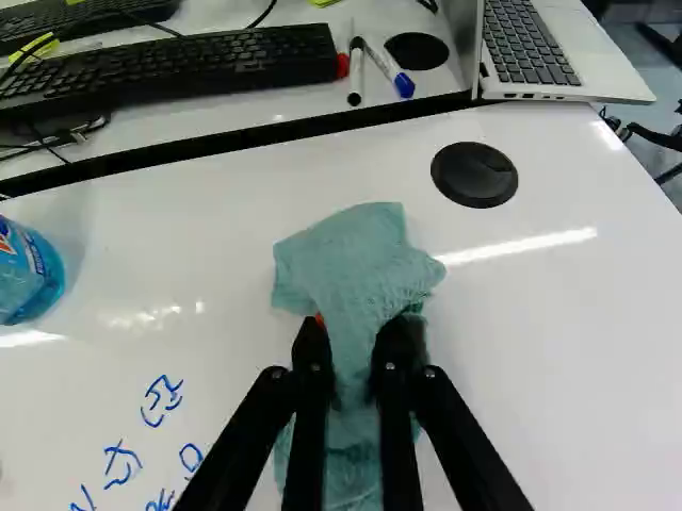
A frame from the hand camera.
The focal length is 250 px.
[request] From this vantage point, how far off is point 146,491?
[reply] 167mm
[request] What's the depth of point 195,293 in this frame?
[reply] 223mm
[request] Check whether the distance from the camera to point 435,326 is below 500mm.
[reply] Yes
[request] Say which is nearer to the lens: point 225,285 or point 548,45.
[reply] Point 225,285
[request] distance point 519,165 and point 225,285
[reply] 324mm
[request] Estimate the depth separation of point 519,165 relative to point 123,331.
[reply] 63mm
